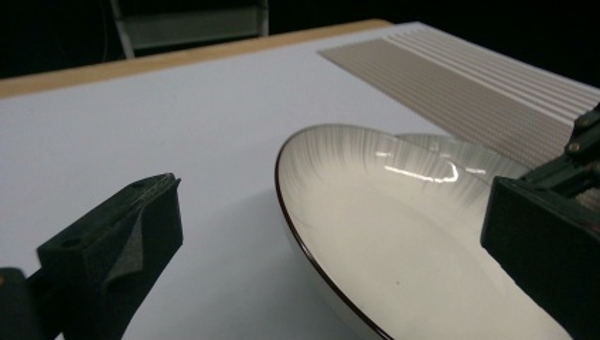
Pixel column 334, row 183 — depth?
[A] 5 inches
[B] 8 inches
[B] 8 inches

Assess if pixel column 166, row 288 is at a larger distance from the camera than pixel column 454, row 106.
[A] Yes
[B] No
[B] No

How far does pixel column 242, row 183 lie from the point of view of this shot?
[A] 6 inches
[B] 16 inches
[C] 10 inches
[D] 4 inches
[C] 10 inches

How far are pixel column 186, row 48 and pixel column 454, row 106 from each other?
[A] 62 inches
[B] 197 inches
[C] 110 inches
[A] 62 inches

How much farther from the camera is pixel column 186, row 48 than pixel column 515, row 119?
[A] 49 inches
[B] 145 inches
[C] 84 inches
[A] 49 inches

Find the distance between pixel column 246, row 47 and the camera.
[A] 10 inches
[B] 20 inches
[B] 20 inches

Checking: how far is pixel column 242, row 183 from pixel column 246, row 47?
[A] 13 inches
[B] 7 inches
[A] 13 inches

